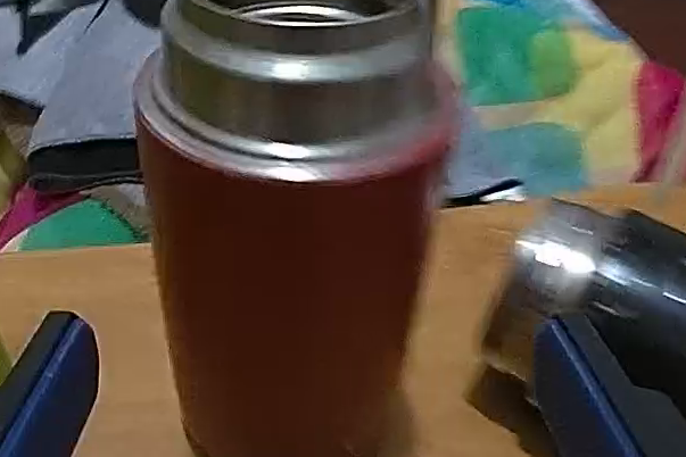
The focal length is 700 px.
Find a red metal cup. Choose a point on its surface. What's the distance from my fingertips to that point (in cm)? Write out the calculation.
Where the fingertips would meet: pixel (314, 322), depth ≈ 13.1 cm
Red metal cup: pixel (292, 96), depth ≈ 10.5 cm
Ahead = object depth - fingertip depth = 10.5 - 13.1 = -2.6 cm
Right of the fingertips ≈ -0.3 cm
Down from the fingertips ≈ -4.1 cm
Distance = √(ahead² + right² + down²) = √((-2.6)² + (-0.3)² + (-4.1)²) = 4.9 cm
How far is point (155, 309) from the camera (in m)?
0.218
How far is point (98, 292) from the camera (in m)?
0.222
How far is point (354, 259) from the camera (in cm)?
11.8
